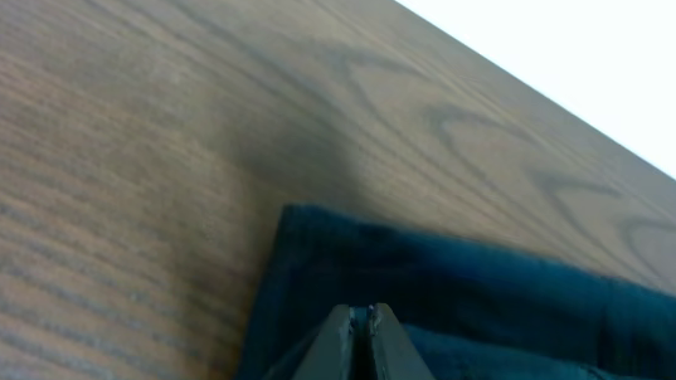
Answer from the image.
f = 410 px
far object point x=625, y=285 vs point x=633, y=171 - Point x=633, y=171
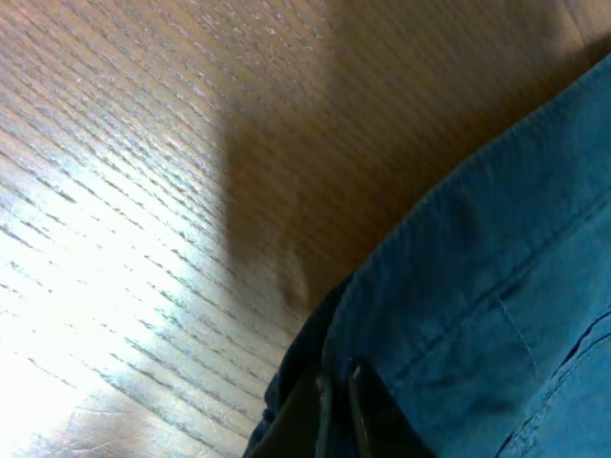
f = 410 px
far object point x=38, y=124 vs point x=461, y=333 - Point x=461, y=333
